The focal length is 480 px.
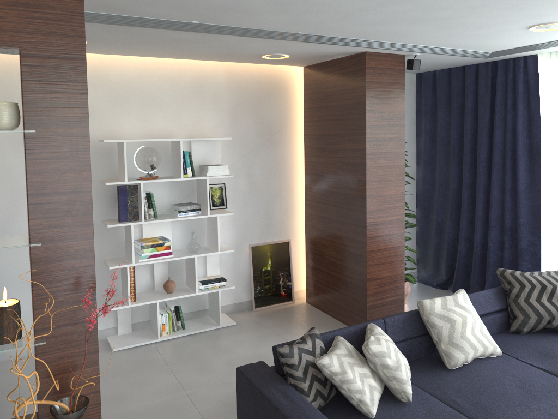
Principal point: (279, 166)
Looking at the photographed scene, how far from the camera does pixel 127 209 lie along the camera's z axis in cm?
420

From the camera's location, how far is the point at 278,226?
5.20 metres

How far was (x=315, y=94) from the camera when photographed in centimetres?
493

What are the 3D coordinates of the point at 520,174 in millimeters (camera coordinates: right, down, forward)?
(2363, 82, 4718)

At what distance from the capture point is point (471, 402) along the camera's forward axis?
2.74 m

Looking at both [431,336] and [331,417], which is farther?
[431,336]

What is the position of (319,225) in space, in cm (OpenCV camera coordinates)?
(41, 61, 498)

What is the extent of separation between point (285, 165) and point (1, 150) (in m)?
2.66

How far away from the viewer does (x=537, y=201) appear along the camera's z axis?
4.61m

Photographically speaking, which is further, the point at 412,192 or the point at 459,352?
the point at 412,192

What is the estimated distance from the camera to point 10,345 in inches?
54.5

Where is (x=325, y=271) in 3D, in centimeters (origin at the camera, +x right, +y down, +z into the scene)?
(48, 107, 491)

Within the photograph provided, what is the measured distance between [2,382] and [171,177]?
2.07 meters

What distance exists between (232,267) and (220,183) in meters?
0.89

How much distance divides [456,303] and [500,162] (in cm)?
215

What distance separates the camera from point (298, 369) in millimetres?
2606

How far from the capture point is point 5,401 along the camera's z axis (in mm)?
3392

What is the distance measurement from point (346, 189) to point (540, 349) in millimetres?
1986

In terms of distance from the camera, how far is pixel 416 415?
8.53 ft

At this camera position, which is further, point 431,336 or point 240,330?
point 240,330

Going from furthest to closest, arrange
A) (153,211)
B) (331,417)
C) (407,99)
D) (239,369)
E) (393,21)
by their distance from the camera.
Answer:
(407,99), (153,211), (393,21), (239,369), (331,417)

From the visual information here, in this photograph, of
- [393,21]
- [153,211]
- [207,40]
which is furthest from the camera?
[153,211]

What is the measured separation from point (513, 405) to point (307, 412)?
4.08 ft
